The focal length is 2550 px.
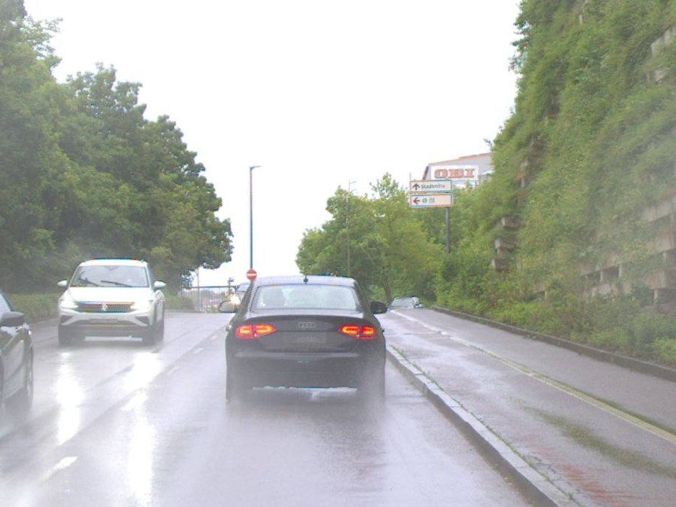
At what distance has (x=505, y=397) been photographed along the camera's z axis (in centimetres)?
2573

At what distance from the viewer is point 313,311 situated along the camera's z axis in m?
27.0

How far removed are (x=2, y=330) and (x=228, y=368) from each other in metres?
3.41

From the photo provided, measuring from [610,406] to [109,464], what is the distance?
266 inches

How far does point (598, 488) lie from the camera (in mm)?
15734

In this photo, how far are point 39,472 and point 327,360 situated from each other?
9041 mm

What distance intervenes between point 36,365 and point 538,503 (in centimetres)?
960

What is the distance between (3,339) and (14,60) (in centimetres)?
2885

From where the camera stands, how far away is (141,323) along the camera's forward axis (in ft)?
159

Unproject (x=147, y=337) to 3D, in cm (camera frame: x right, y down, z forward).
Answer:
(-363, 159, 4868)

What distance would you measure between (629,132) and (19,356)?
25.7 metres

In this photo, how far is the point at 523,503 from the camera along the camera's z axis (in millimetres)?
16331

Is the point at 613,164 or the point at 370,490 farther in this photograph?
the point at 613,164

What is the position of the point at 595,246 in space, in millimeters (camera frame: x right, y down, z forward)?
(4941, -143, 49056)

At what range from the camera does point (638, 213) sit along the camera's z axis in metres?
43.8

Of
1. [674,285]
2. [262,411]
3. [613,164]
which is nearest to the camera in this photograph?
[262,411]

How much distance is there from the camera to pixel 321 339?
1060 inches

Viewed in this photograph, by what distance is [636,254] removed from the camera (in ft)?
150

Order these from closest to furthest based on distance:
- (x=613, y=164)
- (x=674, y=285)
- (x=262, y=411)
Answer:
1. (x=262, y=411)
2. (x=674, y=285)
3. (x=613, y=164)

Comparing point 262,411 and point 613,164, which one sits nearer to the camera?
point 262,411

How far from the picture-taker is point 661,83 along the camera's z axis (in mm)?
48417

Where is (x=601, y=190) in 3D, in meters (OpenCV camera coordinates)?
(5.21, -1.24, 50.63)

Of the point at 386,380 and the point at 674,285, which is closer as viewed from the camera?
the point at 386,380
